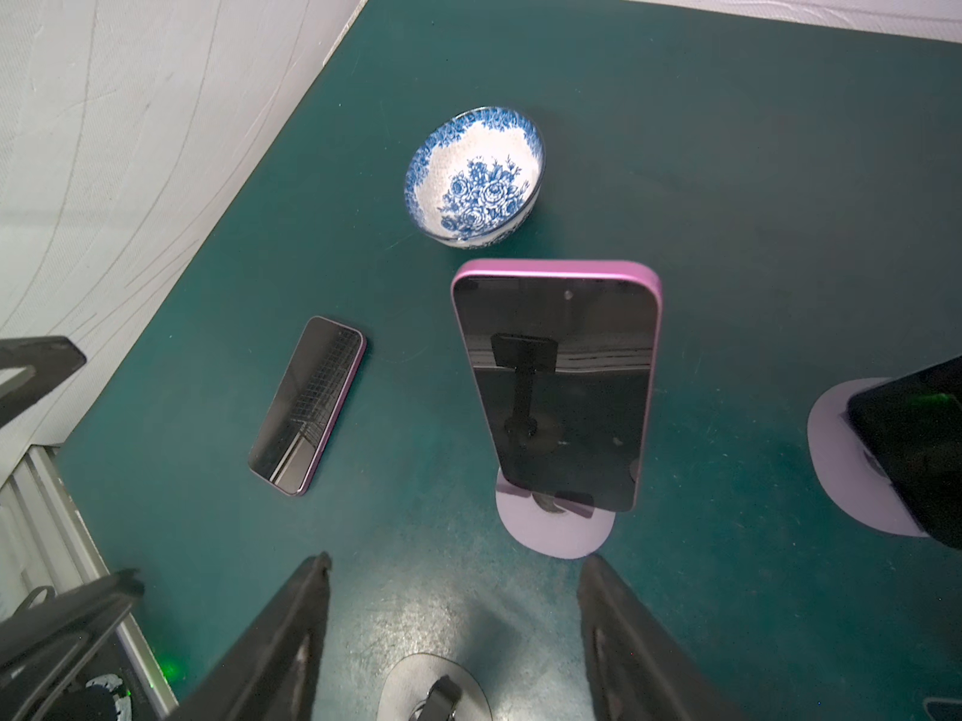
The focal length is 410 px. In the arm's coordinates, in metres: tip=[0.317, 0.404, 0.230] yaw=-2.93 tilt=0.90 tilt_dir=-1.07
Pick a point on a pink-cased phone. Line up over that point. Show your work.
Pink-cased phone: at (626, 271)
Going straight down, the gripper lands at: (554, 540)
Offset right in the picture ~ 0.051 m
Offset up in the picture ~ 0.076 m
Picture right, in the arm's axes = (cos(yaw), sin(yaw)) = (cos(-2.93), sin(-2.93)) = (-0.978, -0.210)
Picture up, in the arm's axes = (-sin(yaw), cos(yaw)) = (0.210, -0.978)
Move = offset right * picture right + offset up * picture up = 0.051 * (-0.978, -0.210) + 0.076 * (0.210, -0.978) = (-0.034, -0.085) m
New position = tip + move = (0.317, 0.404) + (-0.034, -0.085) = (0.283, 0.319) m
Distance to move = sqrt((-0.034)**2 + (-0.085)**2) = 0.092 m
Lined up to begin with (within 0.02 m)? 0.092 >= 0.02, so no
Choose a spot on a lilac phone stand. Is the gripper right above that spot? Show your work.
Lilac phone stand: at (566, 532)
Going straight down, the gripper lands at: (554, 540)
Offset right in the picture ~ 0.008 m
Offset up in the picture ~ 0.004 m
Picture right, in the arm's axes = (cos(yaw), sin(yaw)) = (cos(-2.93), sin(-2.93)) = (-0.978, -0.210)
Picture up, in the arm's axes = (-sin(yaw), cos(yaw)) = (0.210, -0.978)
Move = offset right * picture right + offset up * picture up = 0.008 * (-0.978, -0.210) + 0.004 * (0.210, -0.978) = (-0.007, -0.006) m
New position = tip + move = (0.317, 0.404) + (-0.007, -0.006) = (0.310, 0.398) m
Distance to move = sqrt((-0.007)**2 + (-0.006)**2) = 0.009 m
Lined up (within 0.02 m)? 0.009 < 0.02, so yes
